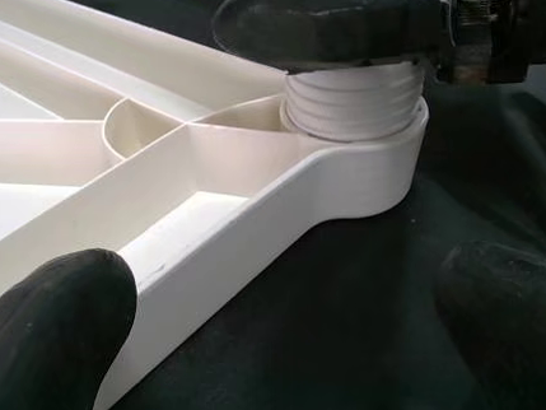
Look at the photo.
[request] Determine the distance from the spot at pixel x=112, y=329 to the spot at pixel x=110, y=293. Use centimetres.
[reply] 0.6
[request] Which is farther from the spot the photo was taken from, the spot at pixel x=110, y=293 or the spot at pixel x=98, y=18?
[reply] spot at pixel x=98, y=18
[request] Distance from the spot at pixel x=497, y=318 to the spot at pixel x=488, y=304 in centimetres?
[reply] 0.3
[request] What is the distance between the camera and the spot at pixel x=121, y=271 in centimetres?
[reply] 8.8
[request] Distance, the spot at pixel x=98, y=18 to the spot at pixel x=517, y=313 in centimetres?
[reply] 14.1
